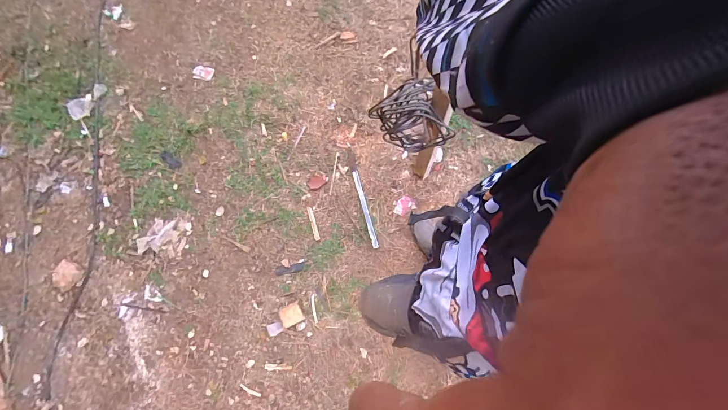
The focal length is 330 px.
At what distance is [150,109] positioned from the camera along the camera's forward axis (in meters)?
1.46

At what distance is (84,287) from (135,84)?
0.89 metres

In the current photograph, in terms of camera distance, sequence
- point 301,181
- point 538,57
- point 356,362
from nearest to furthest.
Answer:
point 538,57, point 356,362, point 301,181

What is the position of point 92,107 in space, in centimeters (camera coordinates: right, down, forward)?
(-120.3, -43.4, 146.6)

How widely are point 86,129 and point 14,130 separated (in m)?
0.32

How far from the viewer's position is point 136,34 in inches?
59.43

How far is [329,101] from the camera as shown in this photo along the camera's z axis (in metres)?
1.50

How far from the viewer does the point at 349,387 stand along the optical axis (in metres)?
1.25

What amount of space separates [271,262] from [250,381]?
1.450ft

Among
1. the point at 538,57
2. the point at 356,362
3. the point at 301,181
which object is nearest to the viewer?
the point at 538,57

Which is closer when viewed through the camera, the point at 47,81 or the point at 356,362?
the point at 356,362

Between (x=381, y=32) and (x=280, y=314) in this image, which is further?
(x=381, y=32)

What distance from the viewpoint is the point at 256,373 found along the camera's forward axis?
124.3 centimetres

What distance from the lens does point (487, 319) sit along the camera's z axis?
34.7 cm

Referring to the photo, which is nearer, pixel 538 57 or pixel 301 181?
pixel 538 57

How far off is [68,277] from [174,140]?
2.162 feet

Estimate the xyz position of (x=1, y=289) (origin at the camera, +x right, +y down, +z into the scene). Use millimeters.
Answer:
(-1410, 330, 1285)

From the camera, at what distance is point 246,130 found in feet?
4.77

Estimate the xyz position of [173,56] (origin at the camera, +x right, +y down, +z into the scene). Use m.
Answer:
(-0.856, -0.668, 1.485)

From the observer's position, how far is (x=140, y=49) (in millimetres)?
1509

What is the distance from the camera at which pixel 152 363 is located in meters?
1.23

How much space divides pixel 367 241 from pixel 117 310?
99.8cm

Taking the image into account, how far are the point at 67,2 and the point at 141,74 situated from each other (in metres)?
0.52
